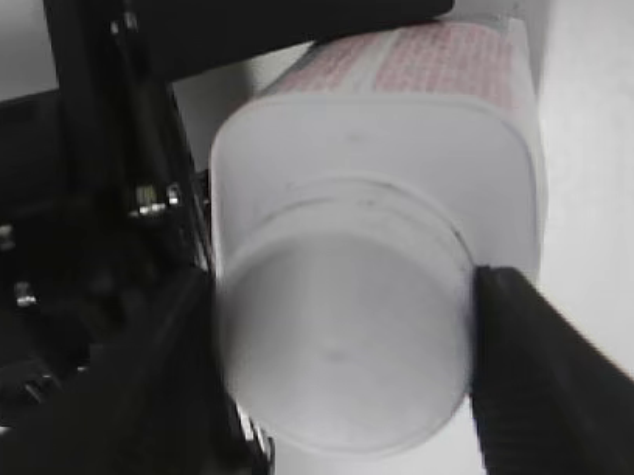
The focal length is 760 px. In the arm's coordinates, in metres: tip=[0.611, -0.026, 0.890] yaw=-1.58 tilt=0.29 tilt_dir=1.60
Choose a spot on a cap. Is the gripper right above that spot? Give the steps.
Cap: pixel (344, 342)
Where the gripper would land: (347, 325)
Offset right in the image ≈ 0.004 m
Offset up in the image ≈ 0.008 m (measured parallel to the ground, though from here the point appears below the landing spot)
Image right, in the arm's axes = (cos(yaw), sin(yaw)) = (cos(-1.58), sin(-1.58)) = (-0.009, -1.000)
Image up, in the arm's axes = (-sin(yaw), cos(yaw)) = (1.000, -0.009)
Move = offset right × image right + offset up × image up = 0.004 × (-0.009, -1.000) + 0.008 × (1.000, -0.009) = (0.008, -0.004) m
New position = tip + move = (0.611, -0.026) + (0.008, -0.004) = (0.619, -0.030) m
Distance to move = √(0.008² + (-0.004)²) = 0.009 m
Lined up (within 0.02 m)? 0.009 < 0.02, so yes
